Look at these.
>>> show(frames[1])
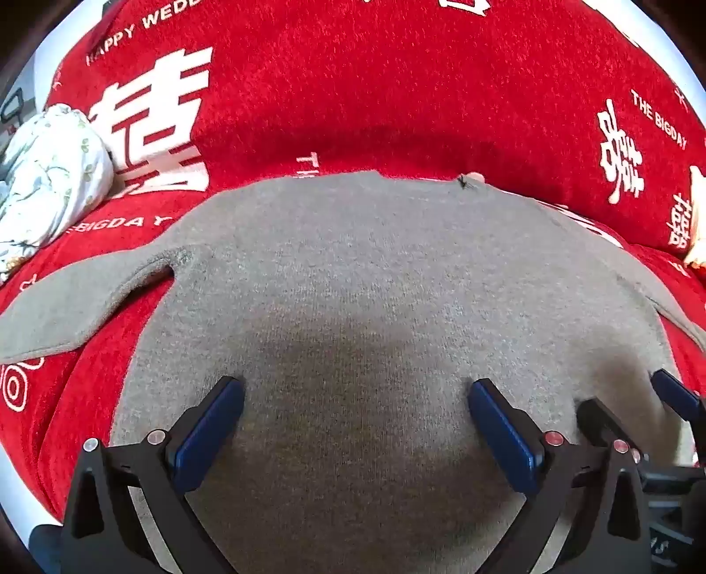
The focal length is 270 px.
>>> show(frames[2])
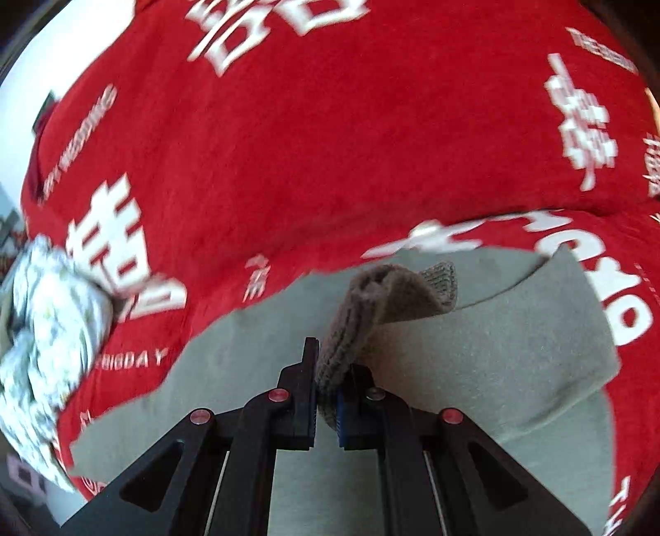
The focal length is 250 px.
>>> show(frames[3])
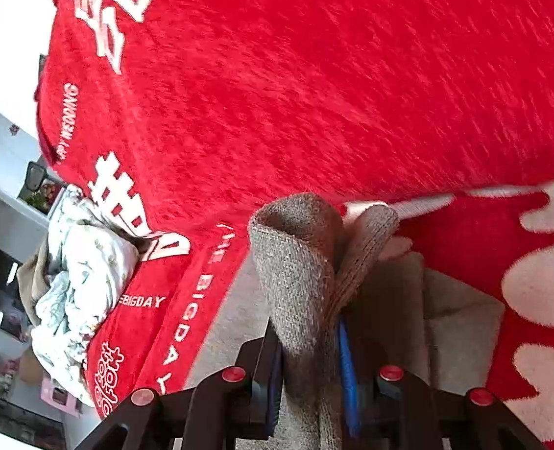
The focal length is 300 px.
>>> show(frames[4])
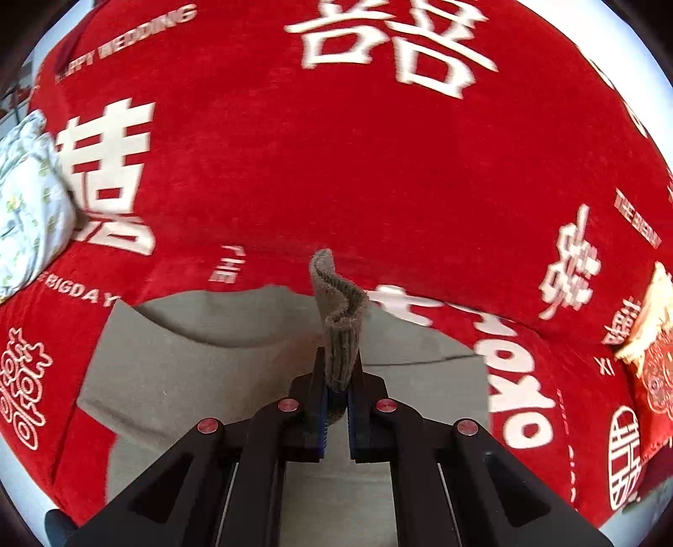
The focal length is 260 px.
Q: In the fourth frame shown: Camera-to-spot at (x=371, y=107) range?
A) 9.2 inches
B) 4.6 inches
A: A
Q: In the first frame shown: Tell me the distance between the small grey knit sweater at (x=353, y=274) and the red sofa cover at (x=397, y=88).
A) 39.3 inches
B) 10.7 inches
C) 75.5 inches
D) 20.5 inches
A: B
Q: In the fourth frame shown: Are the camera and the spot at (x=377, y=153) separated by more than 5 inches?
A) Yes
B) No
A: A
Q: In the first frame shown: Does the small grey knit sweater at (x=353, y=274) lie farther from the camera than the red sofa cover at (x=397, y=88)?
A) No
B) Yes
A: A
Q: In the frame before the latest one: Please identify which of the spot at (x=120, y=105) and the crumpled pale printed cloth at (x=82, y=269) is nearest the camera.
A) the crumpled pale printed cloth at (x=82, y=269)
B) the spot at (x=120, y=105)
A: B
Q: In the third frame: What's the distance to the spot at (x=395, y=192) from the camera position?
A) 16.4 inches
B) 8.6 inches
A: B
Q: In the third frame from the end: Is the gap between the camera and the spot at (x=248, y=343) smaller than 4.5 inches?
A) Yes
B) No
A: B
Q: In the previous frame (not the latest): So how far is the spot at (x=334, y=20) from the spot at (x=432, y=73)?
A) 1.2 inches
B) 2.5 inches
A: B
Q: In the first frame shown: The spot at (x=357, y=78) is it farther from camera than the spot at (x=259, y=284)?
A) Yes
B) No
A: A
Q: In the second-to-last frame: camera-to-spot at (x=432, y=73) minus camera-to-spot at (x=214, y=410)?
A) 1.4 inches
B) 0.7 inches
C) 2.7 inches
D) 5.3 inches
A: C
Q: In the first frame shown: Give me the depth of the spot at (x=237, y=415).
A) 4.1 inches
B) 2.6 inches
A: A
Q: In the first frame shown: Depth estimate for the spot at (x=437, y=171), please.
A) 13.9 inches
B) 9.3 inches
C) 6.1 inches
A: A
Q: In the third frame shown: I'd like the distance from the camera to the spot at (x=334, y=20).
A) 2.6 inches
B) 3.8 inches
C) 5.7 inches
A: C
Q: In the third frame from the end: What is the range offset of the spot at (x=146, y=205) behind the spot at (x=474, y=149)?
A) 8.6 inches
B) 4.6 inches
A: B
